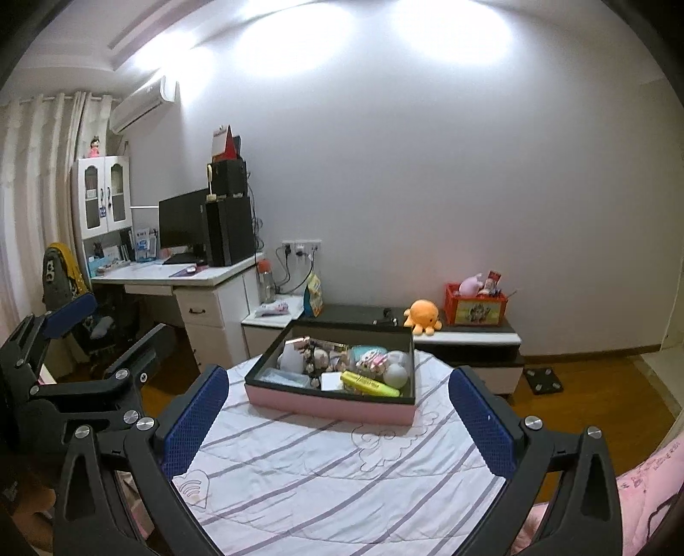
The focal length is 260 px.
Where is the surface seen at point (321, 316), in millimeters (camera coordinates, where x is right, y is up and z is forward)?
(-79, -123, 1434)

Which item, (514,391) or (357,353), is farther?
(514,391)

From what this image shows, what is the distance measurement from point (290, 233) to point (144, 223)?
4.770 feet

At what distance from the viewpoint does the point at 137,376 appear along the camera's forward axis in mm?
93

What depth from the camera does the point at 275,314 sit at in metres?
1.39

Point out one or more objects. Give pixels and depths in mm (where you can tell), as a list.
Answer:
- flat white square (331, 382): 436 mm
- pale blue pack (284, 378)
- red crate (475, 309): 1197 mm
- yellow marker pen (368, 384): 399 mm
- white round ball (395, 375): 424 mm

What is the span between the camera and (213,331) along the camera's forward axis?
1216 millimetres

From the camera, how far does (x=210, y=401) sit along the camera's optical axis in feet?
0.30

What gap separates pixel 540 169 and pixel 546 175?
58 mm

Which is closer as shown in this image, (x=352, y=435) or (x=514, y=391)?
(x=352, y=435)

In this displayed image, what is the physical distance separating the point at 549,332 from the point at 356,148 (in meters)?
1.67

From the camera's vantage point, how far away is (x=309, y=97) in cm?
119.4

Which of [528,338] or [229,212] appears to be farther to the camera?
[528,338]

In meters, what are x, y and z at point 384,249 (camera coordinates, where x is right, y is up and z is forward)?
(0.264, 0.244, 1.415)

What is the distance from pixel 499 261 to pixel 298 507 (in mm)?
1488

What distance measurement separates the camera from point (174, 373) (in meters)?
1.55

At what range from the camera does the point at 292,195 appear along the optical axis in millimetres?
1422

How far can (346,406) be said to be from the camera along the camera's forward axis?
0.37m
